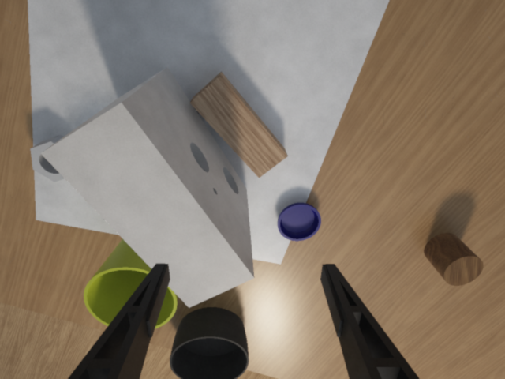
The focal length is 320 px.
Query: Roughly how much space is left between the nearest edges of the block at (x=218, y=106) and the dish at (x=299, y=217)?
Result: About 6 cm.
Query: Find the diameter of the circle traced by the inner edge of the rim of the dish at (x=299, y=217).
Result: About 5 cm.
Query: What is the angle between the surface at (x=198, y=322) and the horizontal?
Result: About 86°.
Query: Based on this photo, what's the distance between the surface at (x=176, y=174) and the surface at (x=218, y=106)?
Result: About 12 cm.
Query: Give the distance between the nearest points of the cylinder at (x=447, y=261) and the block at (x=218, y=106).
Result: About 24 cm.
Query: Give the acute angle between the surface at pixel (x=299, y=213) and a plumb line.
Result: About 90°.
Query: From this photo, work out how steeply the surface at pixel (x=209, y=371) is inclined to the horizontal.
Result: About 87°.
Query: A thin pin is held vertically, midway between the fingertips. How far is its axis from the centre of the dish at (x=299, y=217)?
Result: About 13 cm.
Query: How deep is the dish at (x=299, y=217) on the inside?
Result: About 1 cm.
